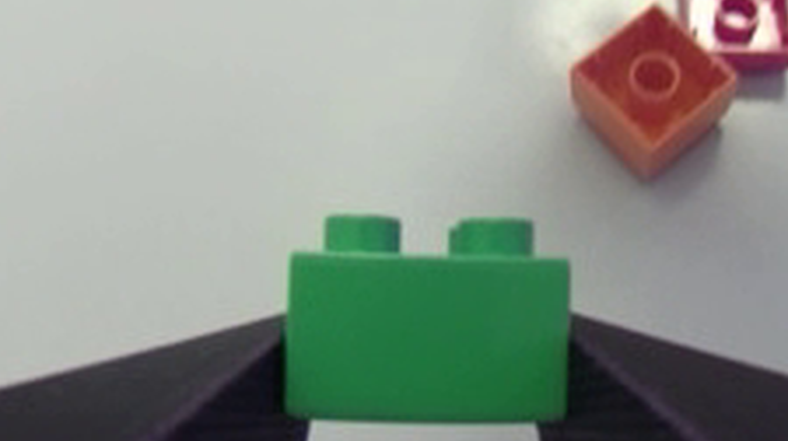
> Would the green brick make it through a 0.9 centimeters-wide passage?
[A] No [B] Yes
A
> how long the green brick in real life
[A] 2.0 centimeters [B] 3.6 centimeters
B
